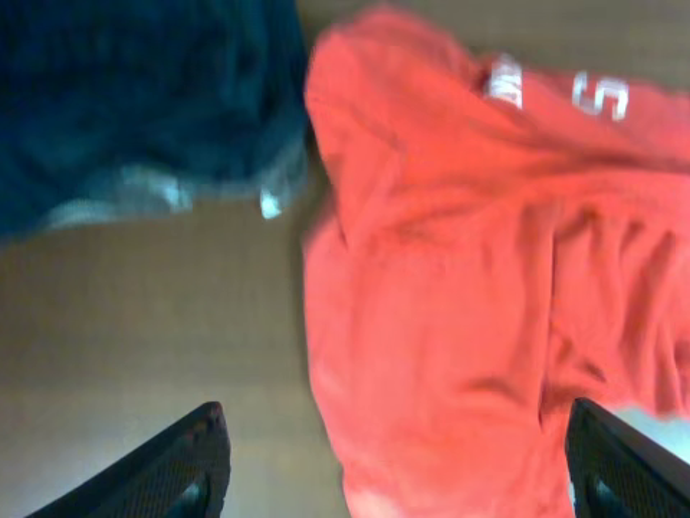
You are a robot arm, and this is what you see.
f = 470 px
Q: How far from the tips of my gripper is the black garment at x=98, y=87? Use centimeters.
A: That's about 36.6 centimeters.
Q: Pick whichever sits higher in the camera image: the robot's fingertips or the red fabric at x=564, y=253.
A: The red fabric at x=564, y=253 is higher in the camera image.
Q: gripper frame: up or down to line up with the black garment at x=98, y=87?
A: It's up.
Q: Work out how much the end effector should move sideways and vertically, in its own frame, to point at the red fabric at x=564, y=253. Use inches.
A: Move 5.9 inches right and 4.4 inches down.
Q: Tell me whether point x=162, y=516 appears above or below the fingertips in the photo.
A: Point x=162, y=516 appears below the fingertips in the photo.
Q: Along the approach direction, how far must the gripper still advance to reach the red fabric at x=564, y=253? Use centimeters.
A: Still 31.6 centimeters.
